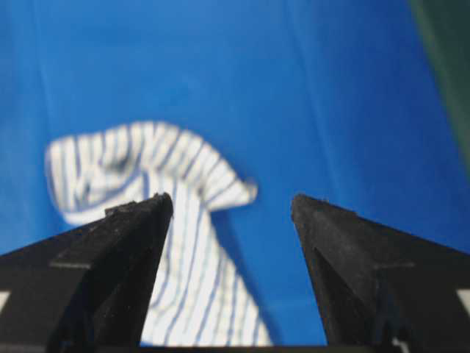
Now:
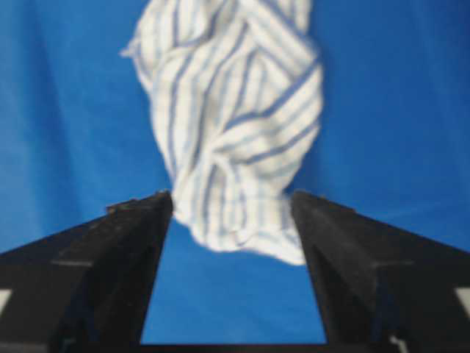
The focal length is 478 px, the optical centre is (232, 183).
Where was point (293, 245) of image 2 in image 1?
[227, 328]
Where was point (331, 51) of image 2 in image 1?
[262, 185]
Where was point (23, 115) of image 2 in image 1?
[36, 224]
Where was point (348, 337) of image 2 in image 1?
on the gripper
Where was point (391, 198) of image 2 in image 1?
[303, 294]
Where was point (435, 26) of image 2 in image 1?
[337, 169]
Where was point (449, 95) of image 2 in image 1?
hidden
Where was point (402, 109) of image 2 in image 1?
hidden
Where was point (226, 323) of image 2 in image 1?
out of view
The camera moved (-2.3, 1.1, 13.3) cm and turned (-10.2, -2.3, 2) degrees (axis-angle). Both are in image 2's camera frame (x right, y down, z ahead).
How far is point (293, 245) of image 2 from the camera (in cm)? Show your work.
In image 1: (227, 328)
Lens distortion: small
Without the rotation = (227, 328) rotated by (10.2, 2.3, -2) degrees = (249, 239)
Disparity in x = 249 - 293 = -44 px
Pixels from centre = 249 - 232 = 17 px
Depth = (focal length * move right - pixels from centre * move ahead) / disparity = (478 * (-2.3) - 17 * 13.3) / (-44) = (-1099.4 - 226.1) / (-44) = -1325.5 / (-44) = 30.1 cm
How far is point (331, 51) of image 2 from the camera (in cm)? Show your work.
In image 1: (262, 185)
Lens distortion: small
Without the rotation = (262, 185) rotated by (10.2, 2.3, -2) degrees = (281, 98)
Disparity in x = 281 - 331 = -50 px
Pixels from centre = 281 - 232 = 49 px
Depth = (focal length * move right - pixels from centre * move ahead) / disparity = (478 * (-2.3) - 49 * 13.3) / (-50) = (-1099.4 - 651.7) / (-50) = -1751.1 / (-50) = 35.0 cm
